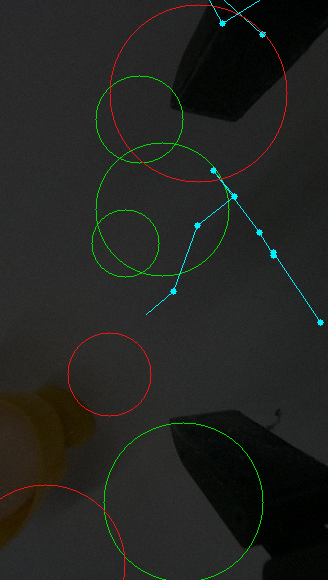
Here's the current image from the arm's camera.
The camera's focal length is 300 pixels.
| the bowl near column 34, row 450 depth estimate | 16 centimeters |
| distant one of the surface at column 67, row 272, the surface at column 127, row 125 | the surface at column 67, row 272 |
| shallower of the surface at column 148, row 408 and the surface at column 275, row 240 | the surface at column 275, row 240 |
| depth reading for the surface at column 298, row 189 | 13 centimeters |
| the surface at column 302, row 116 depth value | 13 centimeters |
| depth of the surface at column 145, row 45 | 15 centimeters |
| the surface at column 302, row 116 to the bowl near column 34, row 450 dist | 21 centimeters |
